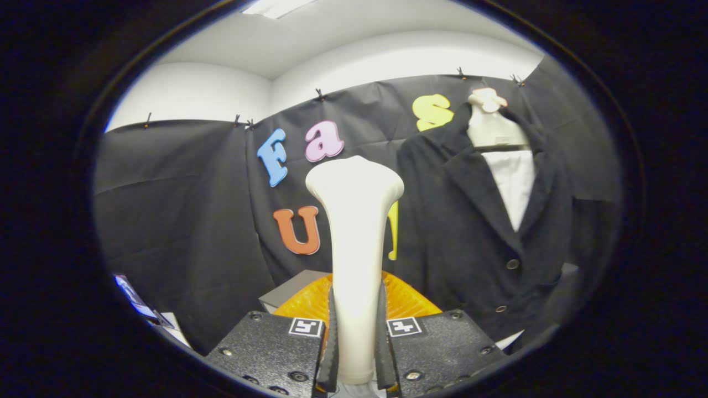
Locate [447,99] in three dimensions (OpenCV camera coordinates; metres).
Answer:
(0.411, -0.543, 0.619)

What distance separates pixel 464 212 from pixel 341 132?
711mm

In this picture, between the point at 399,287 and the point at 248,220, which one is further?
the point at 248,220

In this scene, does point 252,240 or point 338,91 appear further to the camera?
point 252,240

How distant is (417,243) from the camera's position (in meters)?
0.284

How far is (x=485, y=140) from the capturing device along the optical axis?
0.822ft

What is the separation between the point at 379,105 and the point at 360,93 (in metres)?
0.142

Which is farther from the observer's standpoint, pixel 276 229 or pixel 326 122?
pixel 276 229

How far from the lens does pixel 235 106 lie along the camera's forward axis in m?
0.879

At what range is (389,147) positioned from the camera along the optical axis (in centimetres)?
72.3

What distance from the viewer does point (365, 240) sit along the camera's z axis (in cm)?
11.4

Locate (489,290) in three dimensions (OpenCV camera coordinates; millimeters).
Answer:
(236, 184, 211)

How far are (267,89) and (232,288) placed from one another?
177.5 cm

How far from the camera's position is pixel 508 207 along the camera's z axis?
0.698ft

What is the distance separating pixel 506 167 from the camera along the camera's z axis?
8.88 inches

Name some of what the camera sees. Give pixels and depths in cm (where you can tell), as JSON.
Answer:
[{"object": "small square marker", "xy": [305, 327], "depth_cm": 5.7}, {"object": "pale dress form", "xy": [490, 124], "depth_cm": 24.9}, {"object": "grey box", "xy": [290, 293]}, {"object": "dark jacket", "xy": [470, 232], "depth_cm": 24.0}, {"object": "white panel", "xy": [514, 185]}, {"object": "garment steamer", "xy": [355, 242], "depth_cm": 11.2}]

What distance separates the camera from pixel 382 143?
2.399 ft

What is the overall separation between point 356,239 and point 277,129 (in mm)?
1032
